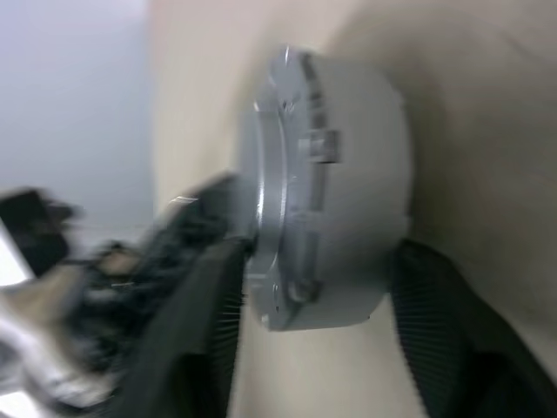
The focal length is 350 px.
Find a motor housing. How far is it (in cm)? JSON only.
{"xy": [357, 174], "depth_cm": 7.8}
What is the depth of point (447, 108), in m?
0.09
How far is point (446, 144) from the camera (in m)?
0.09
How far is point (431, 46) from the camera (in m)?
0.09
